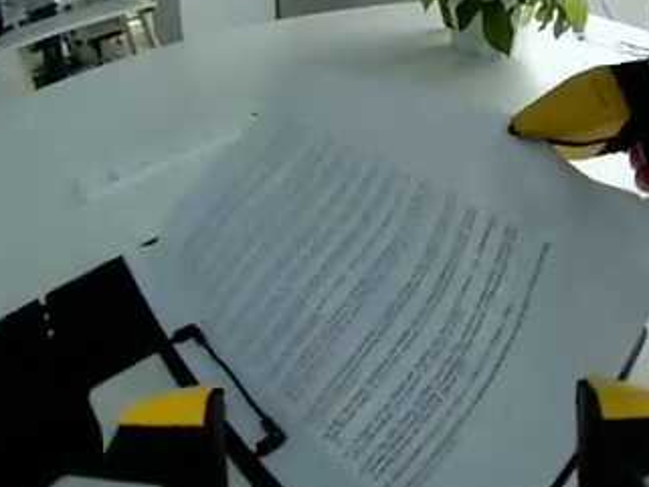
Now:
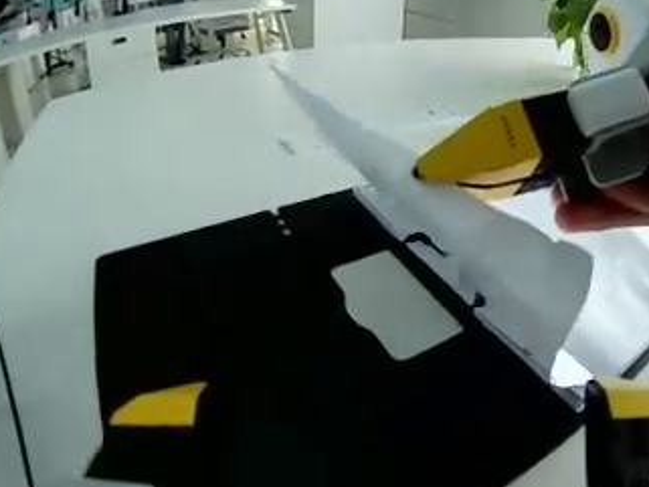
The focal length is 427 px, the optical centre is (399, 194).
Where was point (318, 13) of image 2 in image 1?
[184, 6]
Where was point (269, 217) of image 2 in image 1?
[33, 308]
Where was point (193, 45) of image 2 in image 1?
[71, 57]
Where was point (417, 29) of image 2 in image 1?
[291, 7]
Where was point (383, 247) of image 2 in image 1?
[145, 347]
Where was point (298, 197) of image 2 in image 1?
[66, 272]
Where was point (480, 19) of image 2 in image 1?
out of view
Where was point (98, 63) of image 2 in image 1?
out of view
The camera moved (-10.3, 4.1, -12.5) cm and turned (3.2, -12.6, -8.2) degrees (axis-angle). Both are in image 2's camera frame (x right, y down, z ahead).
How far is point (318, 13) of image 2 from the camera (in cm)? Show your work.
Match in image 1: (184, 6)
Lens distortion: too large to triangulate
Depth by eye ≈ 266.7 cm
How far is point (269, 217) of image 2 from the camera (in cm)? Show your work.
Match in image 1: (33, 308)
Lens distortion: too large to triangulate
Depth by eye ≈ 39.6 cm
